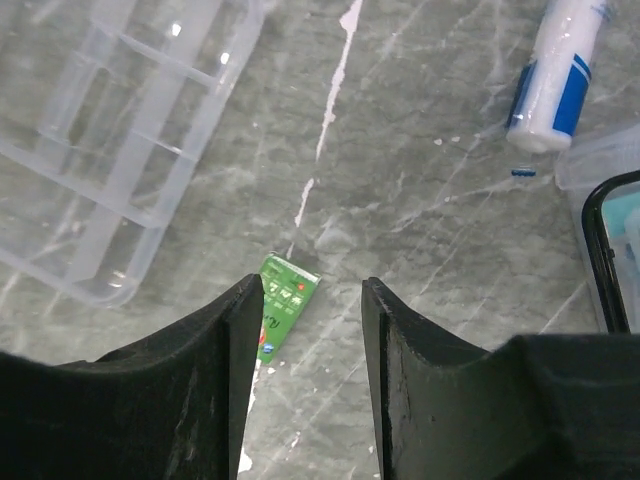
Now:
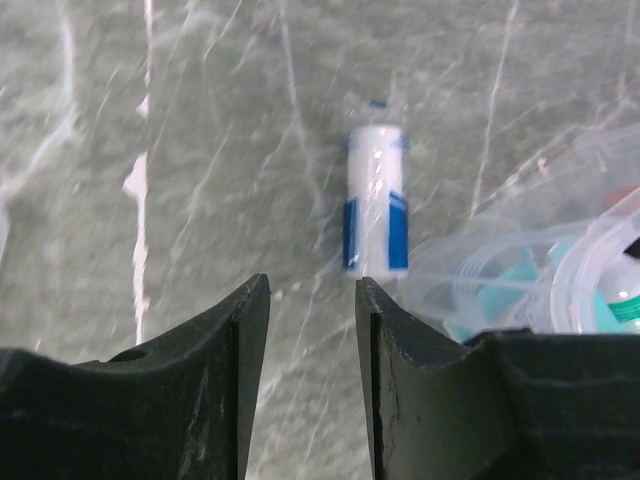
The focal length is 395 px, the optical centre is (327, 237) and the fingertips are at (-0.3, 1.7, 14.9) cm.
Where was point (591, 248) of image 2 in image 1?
out of view
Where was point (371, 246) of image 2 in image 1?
[538, 107]
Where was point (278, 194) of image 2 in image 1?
[462, 53]
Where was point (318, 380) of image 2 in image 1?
[452, 228]
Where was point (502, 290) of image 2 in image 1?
out of view
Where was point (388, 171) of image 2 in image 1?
[577, 37]
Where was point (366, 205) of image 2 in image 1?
[543, 70]
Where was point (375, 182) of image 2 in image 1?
[559, 47]
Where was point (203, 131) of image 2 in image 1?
out of view
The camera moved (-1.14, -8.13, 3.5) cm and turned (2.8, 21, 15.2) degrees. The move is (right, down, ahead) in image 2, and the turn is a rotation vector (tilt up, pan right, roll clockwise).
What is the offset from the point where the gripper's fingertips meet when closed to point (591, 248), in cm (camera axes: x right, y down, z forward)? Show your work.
Match in image 1: out of view, so can't triangulate
Depth ≈ 13.5 cm
Right of the camera ≈ 9.2 cm
Down from the camera ≈ 0.4 cm
From the fingertips = (right, down, depth) - fingertips = (9.2, 0.4, 13.5) - (-0.3, 1.7, 14.9) = (9.5, -1.3, -1.4) cm
Between the fingers? no
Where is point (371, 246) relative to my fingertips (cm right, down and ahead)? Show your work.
Match in image 1: (538, 107)
Lens distortion: small
Without the rotation = (538, 107) rotated by (-2.8, -21, -15.2) degrees = (343, 113)
Parallax in y = 113 - 246 = -133 px
Pixels from centre = 113 - 237 = -124 px
Depth = (focal length · move down - pixels from centre · move ahead) / parallax = (395 · (-8.13) - (-124) · 3.5) / (-133) = (-3211.35 - (-434)) / (-133) = -2777.35 / (-133) = 20.9 cm
Right of the camera = (x - centre x) · depth / focal length = (371 - 327) · 20.9 / 395 = 2.3 cm
Down from the camera = (y - centre y) · depth / focal length = (246 - 237) · 20.9 / 395 = 0.5 cm
From the fingertips = (right, down, depth) - fingertips = (2.3, 0.5, 20.9) - (-0.3, 1.7, 14.9) = (2.6, -1.2, 6.0) cm
Between the fingers? no
